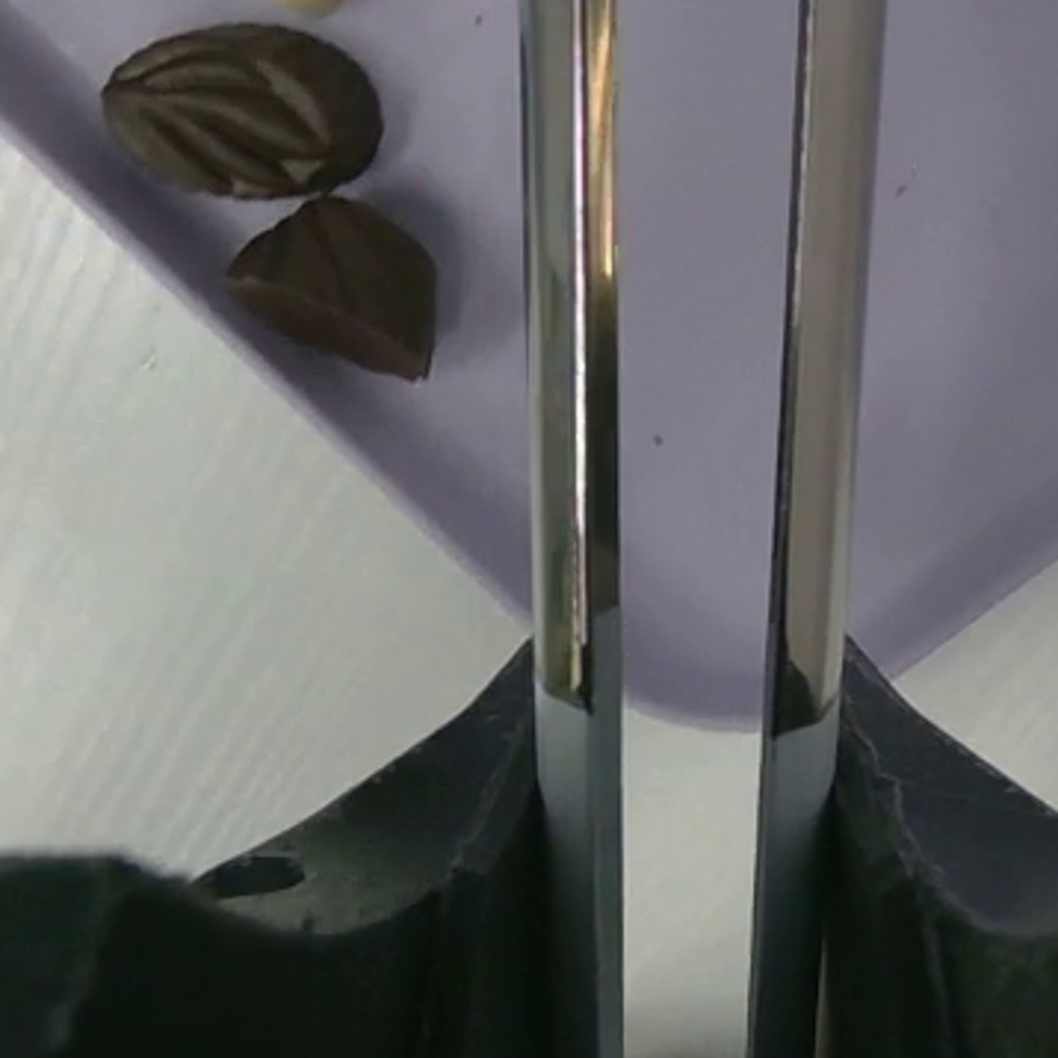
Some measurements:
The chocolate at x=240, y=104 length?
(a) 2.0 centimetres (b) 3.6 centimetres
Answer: (b)
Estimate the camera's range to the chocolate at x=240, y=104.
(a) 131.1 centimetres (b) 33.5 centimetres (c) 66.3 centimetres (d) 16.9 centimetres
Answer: (d)
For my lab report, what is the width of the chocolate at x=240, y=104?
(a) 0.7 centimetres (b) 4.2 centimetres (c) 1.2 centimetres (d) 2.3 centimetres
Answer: (d)
